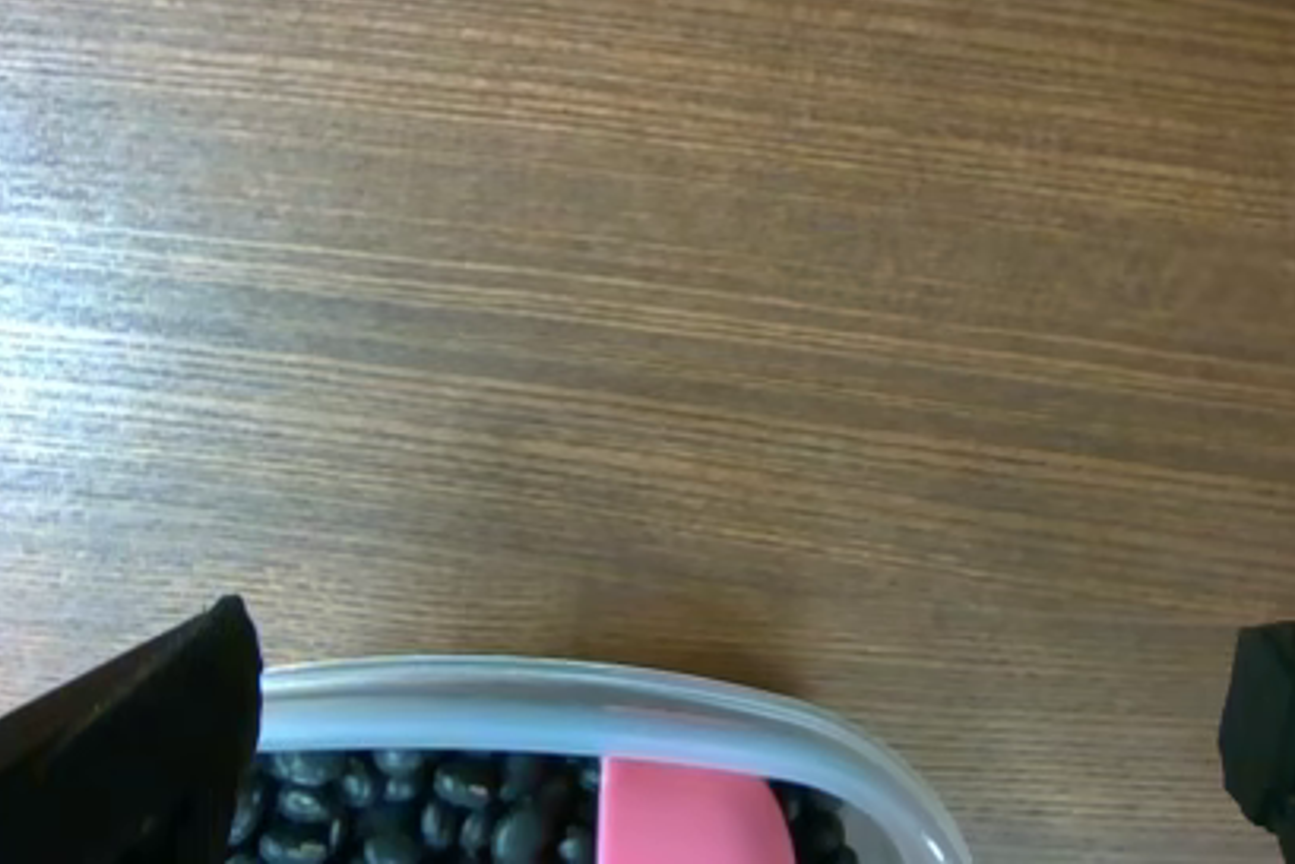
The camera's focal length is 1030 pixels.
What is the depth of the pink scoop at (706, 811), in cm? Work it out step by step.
Actual size ~ 3.1 cm
Edge pixels: (600, 811), (780, 811)
Apparent size = 780 - 600 = 180 px
Distance from the camera = focal length * actual size / apparent size = 1030 * 3.1 / 180 = 17.7 cm
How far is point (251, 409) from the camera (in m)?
0.236
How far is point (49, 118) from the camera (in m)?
0.238
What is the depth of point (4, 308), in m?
0.234
